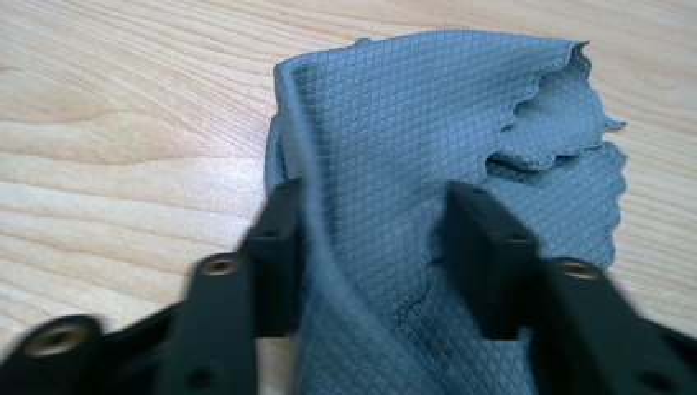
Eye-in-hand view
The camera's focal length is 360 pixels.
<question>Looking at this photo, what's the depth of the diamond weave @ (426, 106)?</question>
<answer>about 11.3 cm</answer>
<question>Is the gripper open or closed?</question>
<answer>open</answer>
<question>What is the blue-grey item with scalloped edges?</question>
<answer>a folded cloth</answer>
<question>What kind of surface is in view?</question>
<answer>light wood-grain surface</answer>
